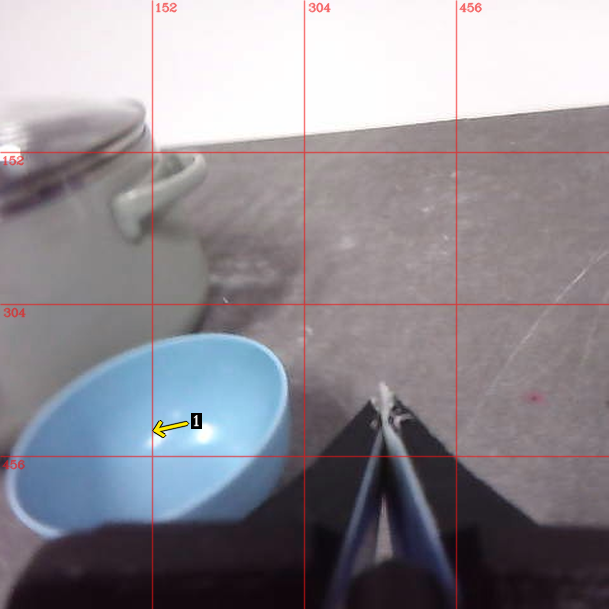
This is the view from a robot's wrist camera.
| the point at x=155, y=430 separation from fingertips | 207 millimeters |
